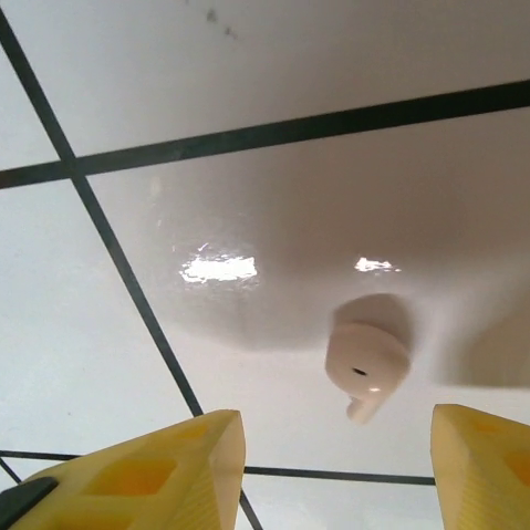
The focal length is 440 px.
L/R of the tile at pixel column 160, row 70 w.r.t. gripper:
Left
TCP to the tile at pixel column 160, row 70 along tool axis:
14 mm
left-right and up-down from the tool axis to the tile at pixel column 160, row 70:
Left: 30 mm, then up: 70 mm
